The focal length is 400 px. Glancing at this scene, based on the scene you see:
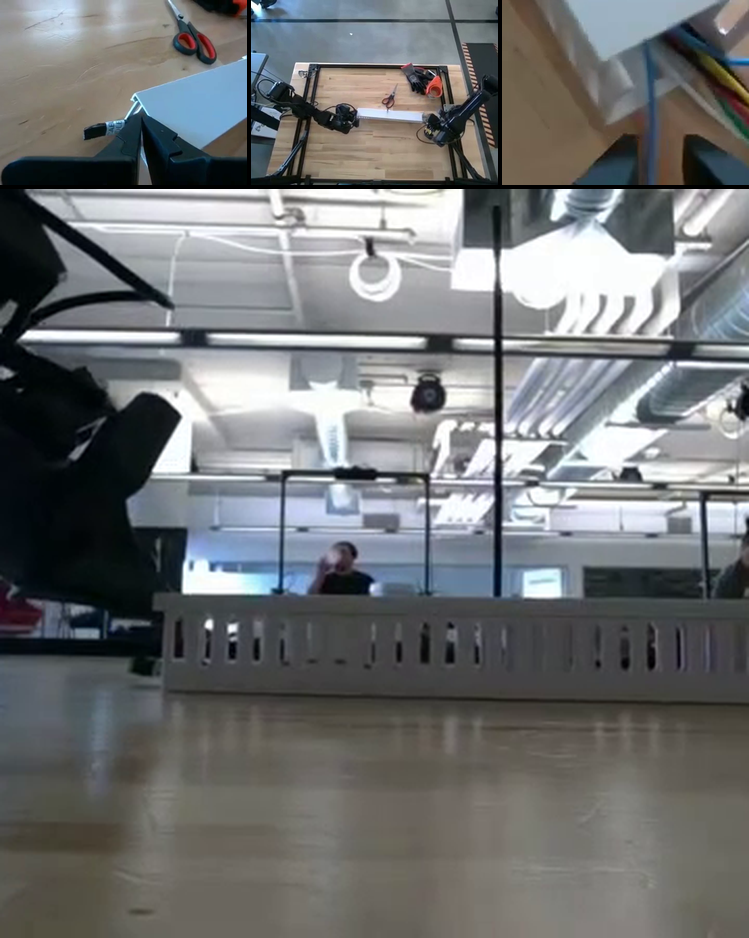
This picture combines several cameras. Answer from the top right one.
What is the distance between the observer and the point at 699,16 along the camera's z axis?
13.6 centimetres

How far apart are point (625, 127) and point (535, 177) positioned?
0.113ft

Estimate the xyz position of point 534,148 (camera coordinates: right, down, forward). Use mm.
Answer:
(-31, 19, 133)

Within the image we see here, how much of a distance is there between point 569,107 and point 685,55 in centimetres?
4.6

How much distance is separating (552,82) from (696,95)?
0.05 meters

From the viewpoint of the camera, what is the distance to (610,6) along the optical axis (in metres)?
0.11

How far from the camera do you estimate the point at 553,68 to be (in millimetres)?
140

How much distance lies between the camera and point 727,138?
0.14 meters

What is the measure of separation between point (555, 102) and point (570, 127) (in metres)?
0.01

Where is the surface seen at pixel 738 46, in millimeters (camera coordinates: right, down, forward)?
(43, -17, 148)

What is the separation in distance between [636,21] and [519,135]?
0.189ft

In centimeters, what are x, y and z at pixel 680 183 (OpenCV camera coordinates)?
(1.9, 3.1, 13.5)

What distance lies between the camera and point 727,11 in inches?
5.94

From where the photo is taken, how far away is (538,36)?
0.14 m

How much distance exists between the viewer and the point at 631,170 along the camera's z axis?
81 millimetres

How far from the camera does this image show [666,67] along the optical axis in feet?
0.47

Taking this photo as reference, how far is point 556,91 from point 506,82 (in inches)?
0.69

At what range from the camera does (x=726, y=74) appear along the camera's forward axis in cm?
14.0
